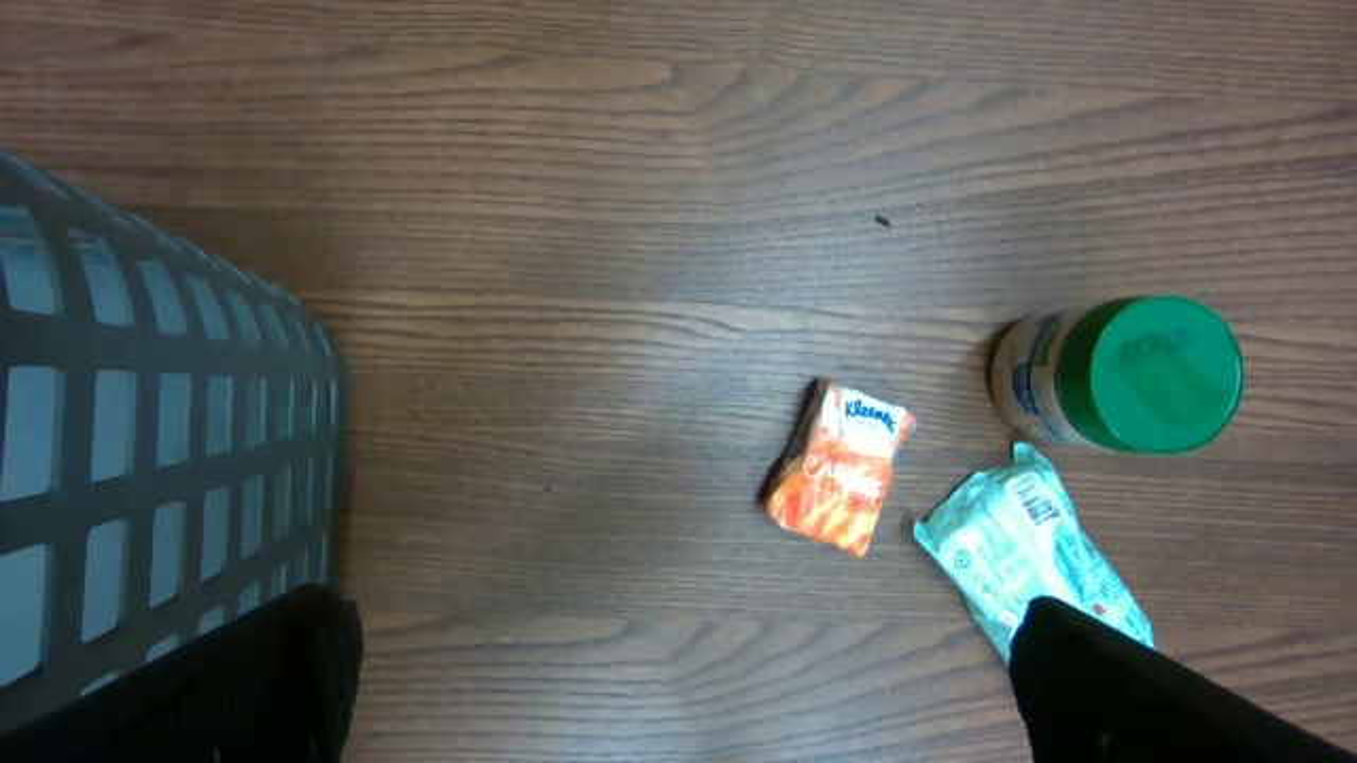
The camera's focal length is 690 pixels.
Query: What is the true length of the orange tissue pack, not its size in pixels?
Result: Roughly 0.072 metres.
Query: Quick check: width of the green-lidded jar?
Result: 0.061 metres
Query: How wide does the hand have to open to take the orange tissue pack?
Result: About 0.051 metres, judging by the image.
